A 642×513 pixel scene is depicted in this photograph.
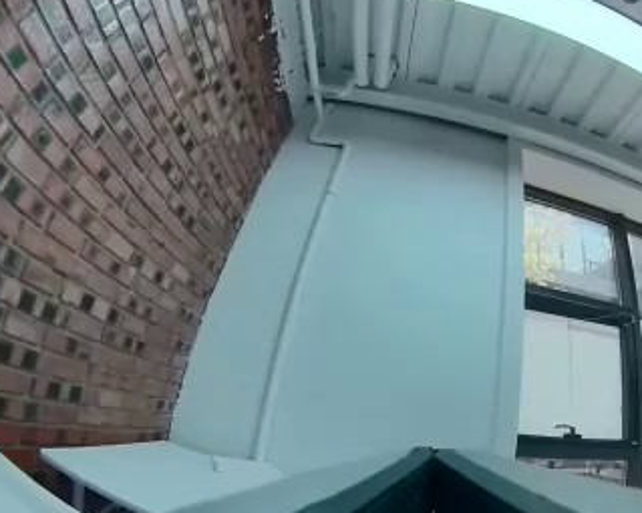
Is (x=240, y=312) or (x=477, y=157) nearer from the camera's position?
(x=240, y=312)

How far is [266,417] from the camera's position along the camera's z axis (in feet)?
3.599

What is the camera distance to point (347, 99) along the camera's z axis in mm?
1869

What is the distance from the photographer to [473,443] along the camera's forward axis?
915 millimetres

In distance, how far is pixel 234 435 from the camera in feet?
3.598

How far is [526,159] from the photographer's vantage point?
161.7 cm

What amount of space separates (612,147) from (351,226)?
6.045 ft

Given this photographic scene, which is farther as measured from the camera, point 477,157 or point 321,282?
point 477,157

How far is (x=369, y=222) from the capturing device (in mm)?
1460

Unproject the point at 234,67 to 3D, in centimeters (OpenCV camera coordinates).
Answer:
(-38.0, -75.2, 119.8)

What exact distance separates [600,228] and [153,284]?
2645 millimetres

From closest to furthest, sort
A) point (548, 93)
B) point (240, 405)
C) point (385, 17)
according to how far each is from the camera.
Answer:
point (240, 405), point (385, 17), point (548, 93)

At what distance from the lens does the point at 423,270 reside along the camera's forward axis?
4.253 ft

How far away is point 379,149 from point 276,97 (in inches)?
24.06

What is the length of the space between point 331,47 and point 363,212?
1.140 m

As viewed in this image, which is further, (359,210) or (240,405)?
(359,210)

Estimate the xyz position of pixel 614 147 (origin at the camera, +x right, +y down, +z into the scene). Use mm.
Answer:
(1867, -836, 1388)

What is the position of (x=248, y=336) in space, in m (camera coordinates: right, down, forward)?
(-0.309, 0.325, 1.281)

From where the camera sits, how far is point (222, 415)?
1143 mm

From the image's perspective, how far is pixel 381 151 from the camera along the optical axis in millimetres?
1680

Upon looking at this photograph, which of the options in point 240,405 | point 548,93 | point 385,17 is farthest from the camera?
point 548,93

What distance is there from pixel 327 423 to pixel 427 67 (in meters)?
2.006

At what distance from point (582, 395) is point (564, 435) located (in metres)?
0.272
